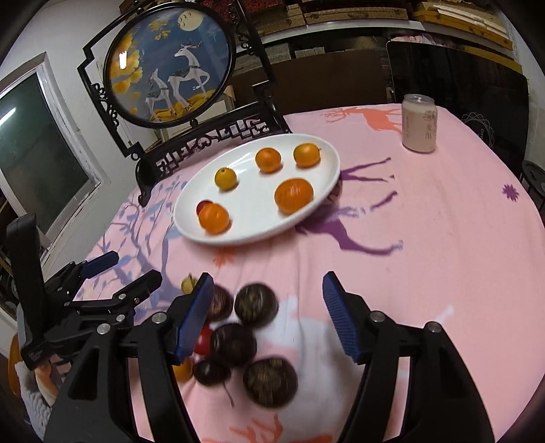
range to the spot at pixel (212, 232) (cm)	25.6
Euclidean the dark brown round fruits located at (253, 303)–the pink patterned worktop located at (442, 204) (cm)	24.1
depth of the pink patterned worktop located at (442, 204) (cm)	18.9
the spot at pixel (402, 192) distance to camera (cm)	22.4
